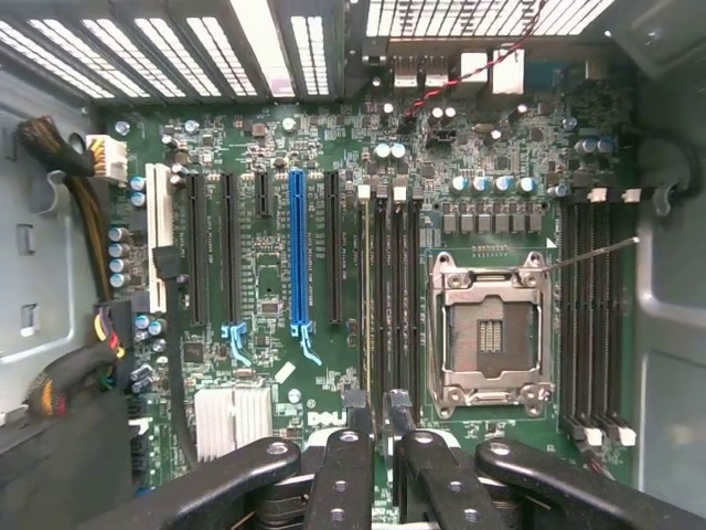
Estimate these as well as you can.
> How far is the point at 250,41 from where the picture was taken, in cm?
18.8 cm, roughly.
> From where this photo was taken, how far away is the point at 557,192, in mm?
Close to 261 mm.
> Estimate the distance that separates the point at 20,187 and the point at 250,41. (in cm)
Best guess: 12.9 cm.
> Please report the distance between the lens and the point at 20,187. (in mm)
The point at 20,187 sits about 203 mm away.
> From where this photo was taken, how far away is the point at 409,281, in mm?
Close to 266 mm.
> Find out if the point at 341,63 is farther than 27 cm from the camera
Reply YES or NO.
NO
